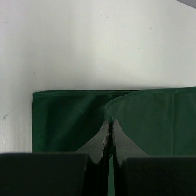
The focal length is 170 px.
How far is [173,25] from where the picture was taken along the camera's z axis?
31.5 cm

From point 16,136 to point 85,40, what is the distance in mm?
148

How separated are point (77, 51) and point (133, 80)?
0.099 meters

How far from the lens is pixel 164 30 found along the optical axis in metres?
0.304

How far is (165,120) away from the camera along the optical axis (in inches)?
12.01

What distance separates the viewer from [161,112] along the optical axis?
0.984ft

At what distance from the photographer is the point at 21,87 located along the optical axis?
7.82 inches

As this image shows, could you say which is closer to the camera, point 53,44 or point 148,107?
point 53,44

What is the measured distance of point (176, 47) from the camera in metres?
0.319

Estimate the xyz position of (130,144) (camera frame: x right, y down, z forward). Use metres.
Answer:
(0.017, 0.025, 0.090)

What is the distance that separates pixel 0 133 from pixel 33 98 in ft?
0.168

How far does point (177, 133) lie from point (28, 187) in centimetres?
33.9

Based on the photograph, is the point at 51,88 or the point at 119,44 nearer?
the point at 51,88

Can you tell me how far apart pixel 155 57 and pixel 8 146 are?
10.12 inches

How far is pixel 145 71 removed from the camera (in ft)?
0.927

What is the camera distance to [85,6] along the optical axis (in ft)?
0.768

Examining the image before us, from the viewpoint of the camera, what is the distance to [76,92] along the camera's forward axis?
22.7 centimetres

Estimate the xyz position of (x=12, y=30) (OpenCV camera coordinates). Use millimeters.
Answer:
(-94, -75, 195)

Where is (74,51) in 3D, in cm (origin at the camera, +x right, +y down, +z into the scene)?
(-3.1, -6.1, 22.6)

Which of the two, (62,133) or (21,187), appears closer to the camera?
(21,187)

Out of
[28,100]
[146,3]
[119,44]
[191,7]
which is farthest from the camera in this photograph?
[191,7]

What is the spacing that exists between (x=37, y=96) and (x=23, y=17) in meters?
0.091

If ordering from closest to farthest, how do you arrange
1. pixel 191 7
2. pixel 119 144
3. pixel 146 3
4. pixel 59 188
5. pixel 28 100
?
pixel 59 188
pixel 119 144
pixel 28 100
pixel 146 3
pixel 191 7
